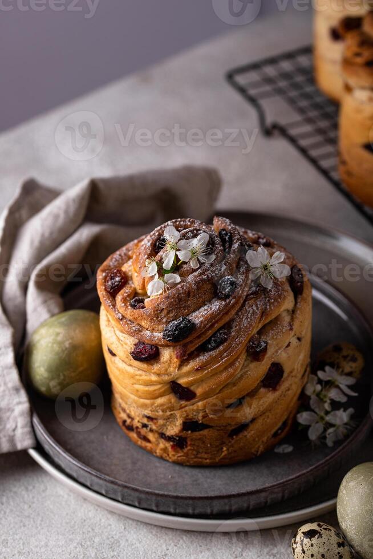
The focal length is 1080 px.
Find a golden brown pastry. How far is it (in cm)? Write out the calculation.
Location: (205, 340)
Opposite edges: (193, 221), (217, 464)
Apparent size = √((217 - 193)² + (464 - 221)²) = 244 px
Actual size ≈ 12.6 cm
Depth = focal length × actual size / apparent size = 1080 × 12.6 / 244 = 55.8 cm
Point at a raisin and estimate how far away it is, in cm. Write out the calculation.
Location: (178, 329)
Opposite edges: (163, 337), (193, 321)
Apparent size = √((193 - 163)² + (337 - 321)²) = 34 px
Actual size ≈ 1.7 cm
Depth = focal length × actual size / apparent size = 1080 × 1.7 / 34 = 54.0 cm
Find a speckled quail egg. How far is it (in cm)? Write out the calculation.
Location: (341, 359)
Opposite edges: (319, 353), (363, 364)
Apparent size = √((363 - 319)² + (364 - 353)²) = 45 px
Actual size ≈ 2.6 cm
Depth = focal length × actual size / apparent size = 1080 × 2.6 / 45 = 62.4 cm
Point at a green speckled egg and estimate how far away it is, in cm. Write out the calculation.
Location: (65, 352)
Opposite edges: (37, 390), (95, 314)
Apparent size = √((95 - 37)² + (390 - 314)²) = 96 px
Actual size ≈ 5.4 cm
Depth = focal length × actual size / apparent size = 1080 × 5.4 / 96 = 60.8 cm
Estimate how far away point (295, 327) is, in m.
0.56
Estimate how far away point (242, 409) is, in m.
0.56
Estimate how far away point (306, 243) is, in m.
0.71
